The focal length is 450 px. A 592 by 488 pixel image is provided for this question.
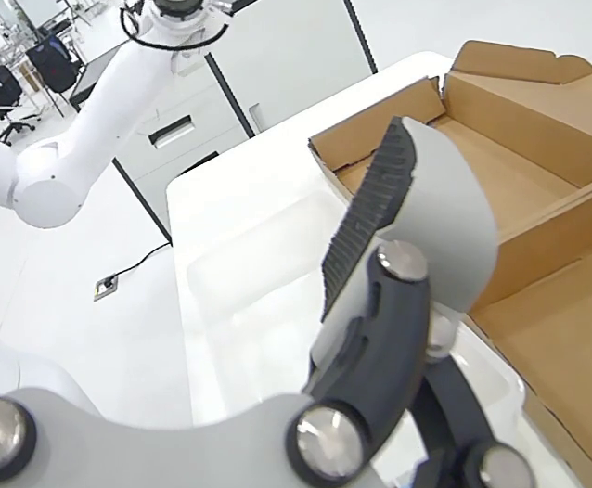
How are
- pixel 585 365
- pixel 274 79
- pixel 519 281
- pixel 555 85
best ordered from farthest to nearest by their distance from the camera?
pixel 274 79
pixel 555 85
pixel 519 281
pixel 585 365

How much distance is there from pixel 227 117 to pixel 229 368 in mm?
717

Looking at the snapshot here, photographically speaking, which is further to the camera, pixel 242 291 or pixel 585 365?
pixel 242 291

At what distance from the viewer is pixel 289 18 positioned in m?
1.022

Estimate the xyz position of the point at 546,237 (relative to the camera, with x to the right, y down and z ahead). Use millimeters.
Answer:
(223, -9, 480)

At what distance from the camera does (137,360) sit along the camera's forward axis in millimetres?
1563

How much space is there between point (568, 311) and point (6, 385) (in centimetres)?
52.4

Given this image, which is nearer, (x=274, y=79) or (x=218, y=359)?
(x=218, y=359)

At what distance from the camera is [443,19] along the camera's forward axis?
248.5cm

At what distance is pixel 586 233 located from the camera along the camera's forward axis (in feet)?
1.614

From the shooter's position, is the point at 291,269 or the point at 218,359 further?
the point at 291,269

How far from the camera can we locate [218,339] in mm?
593

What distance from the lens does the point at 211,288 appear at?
2.091 feet

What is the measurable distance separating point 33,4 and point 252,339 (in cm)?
599.3

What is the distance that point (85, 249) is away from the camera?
7.322 feet

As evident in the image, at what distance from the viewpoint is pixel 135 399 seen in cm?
145.1

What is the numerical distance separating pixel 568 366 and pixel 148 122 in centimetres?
92.2

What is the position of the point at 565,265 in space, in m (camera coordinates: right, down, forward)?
(0.250, 0.017, 0.508)

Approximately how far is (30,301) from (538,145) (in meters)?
2.232

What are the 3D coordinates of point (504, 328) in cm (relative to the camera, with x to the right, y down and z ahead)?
(18.1, 7.3, 48.6)

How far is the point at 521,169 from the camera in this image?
0.612 m

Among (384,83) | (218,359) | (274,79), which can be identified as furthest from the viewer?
(274,79)

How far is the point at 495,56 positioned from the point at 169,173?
78.4cm
